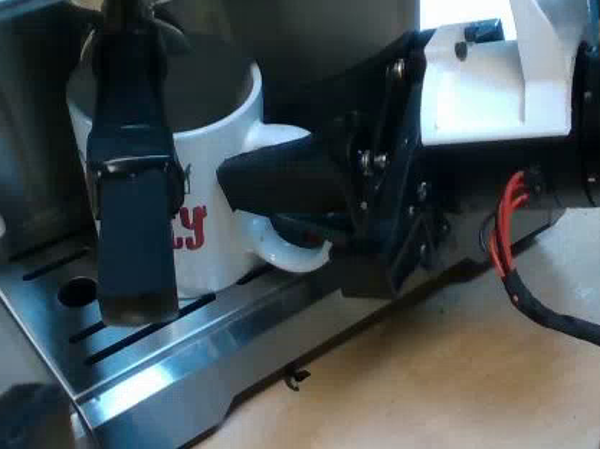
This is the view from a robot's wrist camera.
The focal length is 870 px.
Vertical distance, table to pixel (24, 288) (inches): 2.2
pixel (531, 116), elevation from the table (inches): 7.5
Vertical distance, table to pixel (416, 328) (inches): 0.0
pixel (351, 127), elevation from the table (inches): 6.5
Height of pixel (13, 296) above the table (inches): 2.2
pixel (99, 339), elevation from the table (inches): 2.2
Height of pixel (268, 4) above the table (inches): 5.1
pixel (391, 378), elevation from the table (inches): 0.0
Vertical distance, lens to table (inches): 14.0
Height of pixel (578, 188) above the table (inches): 6.6
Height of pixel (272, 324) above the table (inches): 2.0
